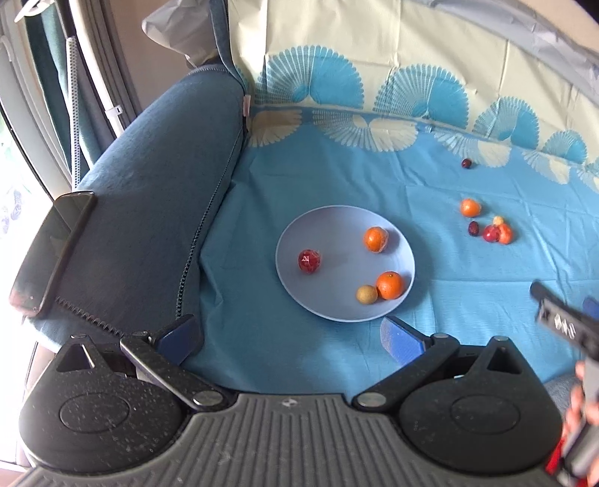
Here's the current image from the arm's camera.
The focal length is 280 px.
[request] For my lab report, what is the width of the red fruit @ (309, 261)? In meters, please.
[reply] To grasp the red fruit @ (309, 261), the gripper must open about 0.031 m.
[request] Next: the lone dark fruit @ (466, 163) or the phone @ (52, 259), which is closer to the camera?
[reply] Weighing the lone dark fruit @ (466, 163) against the phone @ (52, 259) for camera distance, the nearer is the phone.
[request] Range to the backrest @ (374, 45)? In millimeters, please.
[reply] Looking through the camera, the backrest @ (374, 45) is about 501 mm away.
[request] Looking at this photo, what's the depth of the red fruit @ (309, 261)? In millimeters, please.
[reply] Along the camera's viewing axis, the red fruit @ (309, 261) is 377 mm out.
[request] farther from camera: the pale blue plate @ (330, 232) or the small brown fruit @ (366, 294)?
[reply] Between the pale blue plate @ (330, 232) and the small brown fruit @ (366, 294), the object deeper in the scene is the pale blue plate.
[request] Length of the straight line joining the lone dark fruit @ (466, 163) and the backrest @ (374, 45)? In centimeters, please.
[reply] The lone dark fruit @ (466, 163) and the backrest @ (374, 45) sit about 34.9 cm from each other.
